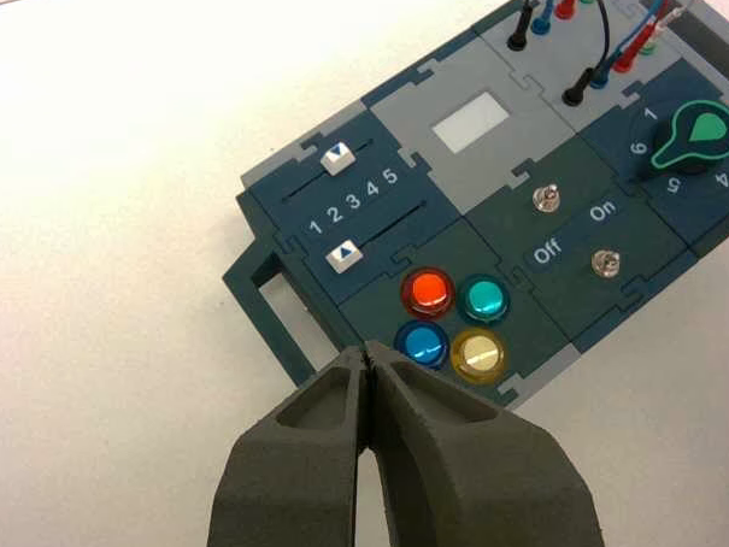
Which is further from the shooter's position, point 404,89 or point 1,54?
point 1,54

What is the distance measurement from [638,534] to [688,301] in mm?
175

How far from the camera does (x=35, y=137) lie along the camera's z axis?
0.440 metres

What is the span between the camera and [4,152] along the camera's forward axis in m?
0.435

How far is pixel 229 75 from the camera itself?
46.2 cm

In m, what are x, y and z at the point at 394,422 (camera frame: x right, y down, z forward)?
(0.006, 0.029, 0.102)

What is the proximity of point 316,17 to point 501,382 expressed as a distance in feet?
1.212

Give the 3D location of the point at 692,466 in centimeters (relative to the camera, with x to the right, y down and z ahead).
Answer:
(23.1, 13.7, 38.1)

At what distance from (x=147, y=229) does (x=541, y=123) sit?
0.309 m

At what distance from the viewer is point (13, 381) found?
0.380m

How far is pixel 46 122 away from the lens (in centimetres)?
44.4

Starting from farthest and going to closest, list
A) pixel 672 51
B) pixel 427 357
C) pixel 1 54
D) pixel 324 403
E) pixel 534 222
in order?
pixel 1 54, pixel 672 51, pixel 534 222, pixel 427 357, pixel 324 403

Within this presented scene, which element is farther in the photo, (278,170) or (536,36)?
(536,36)

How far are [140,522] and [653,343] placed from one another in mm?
398

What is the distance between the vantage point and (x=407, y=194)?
1.111 ft

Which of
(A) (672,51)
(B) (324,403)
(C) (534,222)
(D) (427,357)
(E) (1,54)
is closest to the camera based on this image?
(B) (324,403)

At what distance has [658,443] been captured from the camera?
385 millimetres

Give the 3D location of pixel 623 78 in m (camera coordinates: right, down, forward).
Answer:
(0.176, -0.133, 0.368)

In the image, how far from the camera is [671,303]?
414 millimetres

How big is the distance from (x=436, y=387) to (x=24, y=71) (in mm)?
525

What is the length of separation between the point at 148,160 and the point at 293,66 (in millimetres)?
153

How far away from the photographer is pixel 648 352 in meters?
0.403

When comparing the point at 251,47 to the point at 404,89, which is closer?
the point at 404,89
